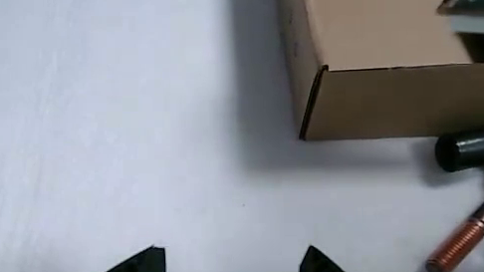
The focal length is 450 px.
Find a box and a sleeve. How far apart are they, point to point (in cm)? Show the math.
Box: pixel (385, 102), depth: about 19.9 cm
Sleeve: pixel (470, 147), depth: about 20.2 cm
Difference in the image plane: about 4.4 cm
Depth difference = 20.2 - 19.9 = 0.3 cm
Straight-line distance = sqrt(difference in the image plane^2 + depth difference^2) = sqrt(4.4^2 + 0.3^2) = 4.4 cm
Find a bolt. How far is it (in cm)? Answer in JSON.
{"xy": [465, 236], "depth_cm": 19.0}
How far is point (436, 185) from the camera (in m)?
0.210
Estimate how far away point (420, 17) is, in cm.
26.5
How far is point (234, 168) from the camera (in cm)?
22.1
